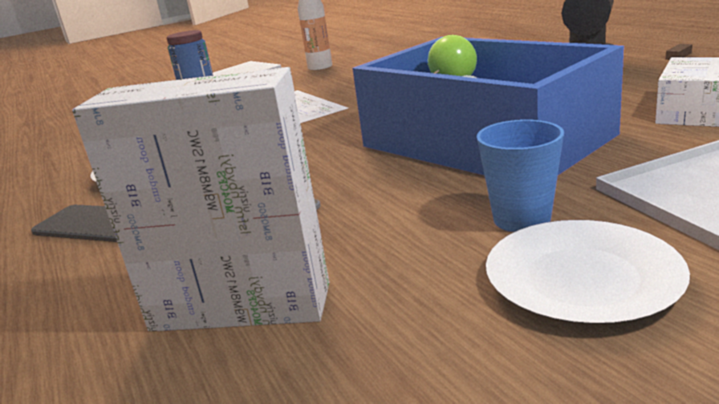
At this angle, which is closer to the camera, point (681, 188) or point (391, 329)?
point (391, 329)

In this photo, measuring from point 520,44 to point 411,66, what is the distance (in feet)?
0.539

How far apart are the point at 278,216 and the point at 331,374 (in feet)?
0.432

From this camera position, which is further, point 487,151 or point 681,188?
point 681,188

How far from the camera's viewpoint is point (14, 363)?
54.6 centimetres

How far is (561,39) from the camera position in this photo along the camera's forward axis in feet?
4.557

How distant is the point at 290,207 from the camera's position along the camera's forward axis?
0.494 metres

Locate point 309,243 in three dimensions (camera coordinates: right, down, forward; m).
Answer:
(-0.043, 0.035, 0.523)

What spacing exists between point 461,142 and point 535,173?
19.8 cm

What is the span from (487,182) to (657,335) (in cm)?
22.7

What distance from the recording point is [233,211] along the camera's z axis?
500mm

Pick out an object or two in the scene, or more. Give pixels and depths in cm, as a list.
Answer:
- box (209, 199): 49.7 cm
- block (679, 51): 111.0 cm
- plate (587, 271): 54.9 cm
- cup (521, 171): 59.5 cm

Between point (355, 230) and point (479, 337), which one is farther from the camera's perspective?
point (355, 230)

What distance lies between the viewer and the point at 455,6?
202.7 centimetres

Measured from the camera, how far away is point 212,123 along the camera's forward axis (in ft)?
1.536

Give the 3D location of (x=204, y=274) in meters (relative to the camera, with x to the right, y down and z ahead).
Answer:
(-0.133, 0.062, 0.529)

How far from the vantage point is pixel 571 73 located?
71.4cm

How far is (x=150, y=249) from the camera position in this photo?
20.59 inches
